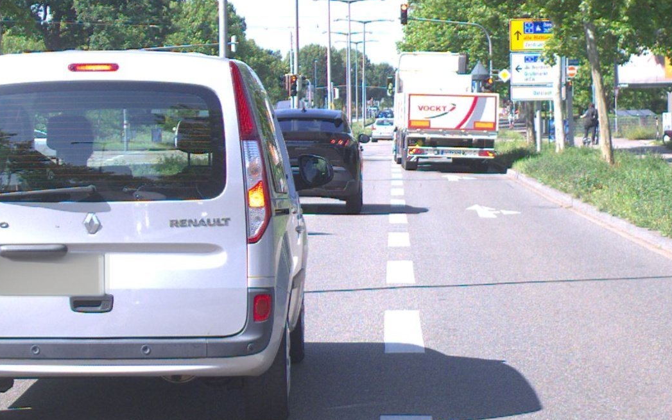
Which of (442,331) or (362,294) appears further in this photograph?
(362,294)

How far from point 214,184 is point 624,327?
22.1ft

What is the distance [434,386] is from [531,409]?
3.32 ft

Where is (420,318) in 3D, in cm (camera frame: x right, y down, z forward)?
(62, 79, 1619)

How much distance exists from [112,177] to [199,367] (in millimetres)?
1024

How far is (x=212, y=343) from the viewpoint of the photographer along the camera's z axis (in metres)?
9.40

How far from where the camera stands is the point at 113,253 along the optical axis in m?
9.37

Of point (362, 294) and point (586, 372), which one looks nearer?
point (586, 372)

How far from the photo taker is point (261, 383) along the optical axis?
9.41m

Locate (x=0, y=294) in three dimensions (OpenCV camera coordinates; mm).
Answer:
(-1435, 361, 9407)

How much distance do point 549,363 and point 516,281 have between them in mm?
6531

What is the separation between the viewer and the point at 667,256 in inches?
929

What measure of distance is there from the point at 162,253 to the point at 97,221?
0.31 meters

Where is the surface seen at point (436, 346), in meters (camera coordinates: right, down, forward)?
(0.65, 0.88, 14.33)

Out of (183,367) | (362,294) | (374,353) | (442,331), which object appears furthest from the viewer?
(362,294)

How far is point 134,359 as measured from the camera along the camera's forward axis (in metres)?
9.35

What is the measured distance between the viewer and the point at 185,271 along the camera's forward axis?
9417mm

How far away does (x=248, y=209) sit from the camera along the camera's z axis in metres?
9.41

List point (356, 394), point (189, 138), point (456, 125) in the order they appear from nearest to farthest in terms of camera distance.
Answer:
point (189, 138)
point (356, 394)
point (456, 125)

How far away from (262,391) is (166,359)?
0.43m

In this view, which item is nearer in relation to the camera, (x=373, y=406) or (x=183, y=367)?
(x=183, y=367)

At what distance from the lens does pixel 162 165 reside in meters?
9.34

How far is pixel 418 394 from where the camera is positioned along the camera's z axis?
38.8 ft
